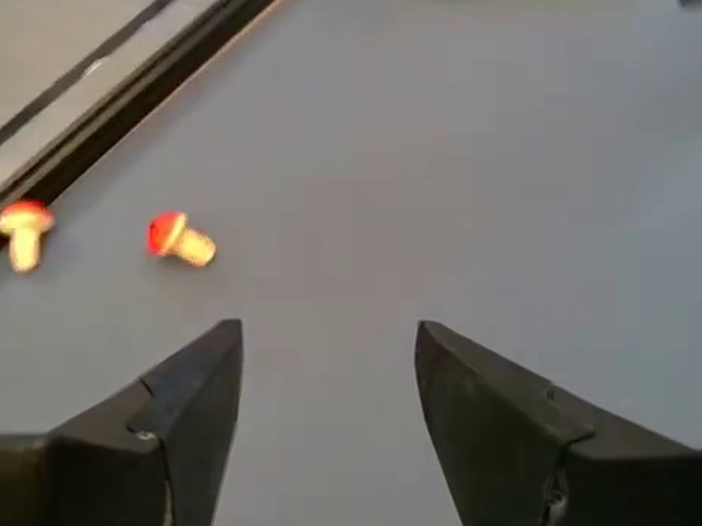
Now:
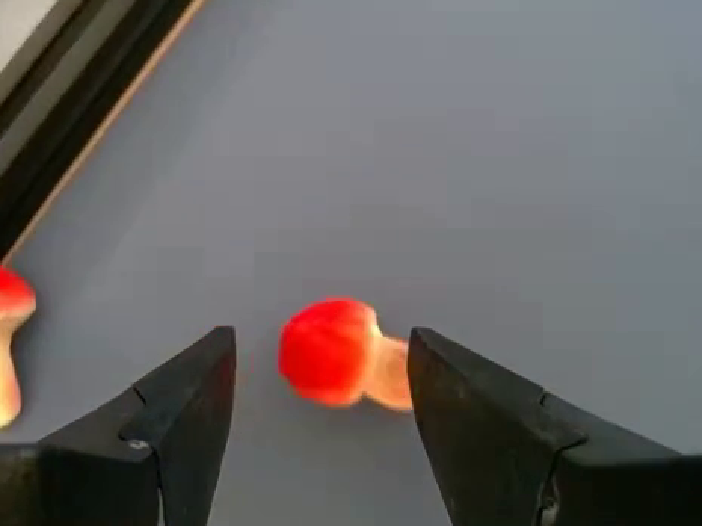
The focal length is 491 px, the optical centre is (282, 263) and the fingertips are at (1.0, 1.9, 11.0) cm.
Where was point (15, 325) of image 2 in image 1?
[45, 225]
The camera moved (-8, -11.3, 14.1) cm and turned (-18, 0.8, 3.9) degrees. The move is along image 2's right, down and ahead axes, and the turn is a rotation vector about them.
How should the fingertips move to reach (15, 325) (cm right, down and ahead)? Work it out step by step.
Match in image 1: (45, 225)
Lens distortion: small
With the camera's turn undone = (45, 225) rotated by (18, -0.8, -3.9) degrees = (11, 78)
Shift in y = 78 - 325 = -247 px
Pixels from centre = 78 - 263 = -185 px
Depth = (focal length * move down - pixels from centre * move ahead) / shift = (491 * (-11.3) - (-185) * 14.1) / (-247) = (-5548.3 - (-2608.5)) / (-247) = -2939.8 / (-247) = 11.9 cm
Right of the camera = (x - centre x) * depth / focal length = (15 - 282) * 11.9 / 491 = -6.5 cm
Down from the camera = (y - centre y) * depth / focal length = (325 - 263) * 11.9 / 491 = 1.5 cm
Offset = (right, down, depth) - fingertips = (-6.5, 1.5, 11.9) - (1.0, 1.9, 11.0) = (-7.5, -0.4, 0.9) cm
Is that point where the fingertips would close? no
